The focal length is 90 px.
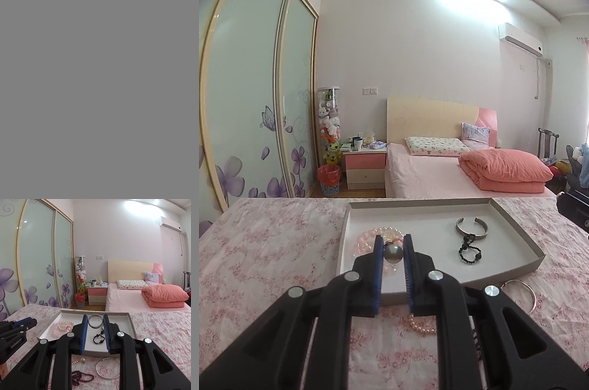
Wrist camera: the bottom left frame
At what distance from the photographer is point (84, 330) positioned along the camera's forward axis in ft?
0.28

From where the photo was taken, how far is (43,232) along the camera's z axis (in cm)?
100.9

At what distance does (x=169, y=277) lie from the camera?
1.92 metres

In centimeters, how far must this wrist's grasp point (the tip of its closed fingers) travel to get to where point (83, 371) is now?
17.0

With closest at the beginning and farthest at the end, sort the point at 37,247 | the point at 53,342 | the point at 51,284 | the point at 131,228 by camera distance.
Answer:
1. the point at 53,342
2. the point at 37,247
3. the point at 51,284
4. the point at 131,228

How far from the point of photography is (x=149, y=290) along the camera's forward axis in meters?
1.14

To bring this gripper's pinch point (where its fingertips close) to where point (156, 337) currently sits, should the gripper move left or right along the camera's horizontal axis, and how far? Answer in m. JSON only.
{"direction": "right", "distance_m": 0.222}

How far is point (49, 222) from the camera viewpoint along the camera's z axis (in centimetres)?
107.3

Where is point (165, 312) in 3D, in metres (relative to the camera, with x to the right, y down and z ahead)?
(0.397, 0.101, 0.392)

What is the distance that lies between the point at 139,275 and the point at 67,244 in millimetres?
1894

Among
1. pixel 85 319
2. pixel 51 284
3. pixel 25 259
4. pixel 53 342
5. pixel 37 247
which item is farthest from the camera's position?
pixel 51 284

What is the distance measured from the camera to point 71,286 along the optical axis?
2.19 m

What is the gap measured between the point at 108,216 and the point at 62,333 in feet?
8.67

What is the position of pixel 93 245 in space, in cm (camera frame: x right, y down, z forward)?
(-6.1, -123.6, 205.6)

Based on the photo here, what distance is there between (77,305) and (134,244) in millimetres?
2059

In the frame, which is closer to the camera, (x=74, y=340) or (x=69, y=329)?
(x=74, y=340)

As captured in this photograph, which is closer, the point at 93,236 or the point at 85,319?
the point at 85,319

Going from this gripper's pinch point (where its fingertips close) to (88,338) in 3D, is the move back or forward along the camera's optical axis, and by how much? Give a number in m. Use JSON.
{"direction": "forward", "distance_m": 0.161}

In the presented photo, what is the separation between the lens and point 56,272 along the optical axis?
4.970 feet

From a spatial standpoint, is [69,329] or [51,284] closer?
[69,329]

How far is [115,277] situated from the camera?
7.028 feet

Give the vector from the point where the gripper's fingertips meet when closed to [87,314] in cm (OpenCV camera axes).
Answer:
(-3.8, 5.7, 28.0)

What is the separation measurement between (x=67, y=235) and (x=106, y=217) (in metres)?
1.12

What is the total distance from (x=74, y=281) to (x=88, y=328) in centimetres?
217.2

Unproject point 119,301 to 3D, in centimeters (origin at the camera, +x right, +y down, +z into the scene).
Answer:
(35.2, 10.2, 127.4)

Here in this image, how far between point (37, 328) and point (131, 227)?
2.62 metres

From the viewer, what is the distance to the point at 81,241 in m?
2.06
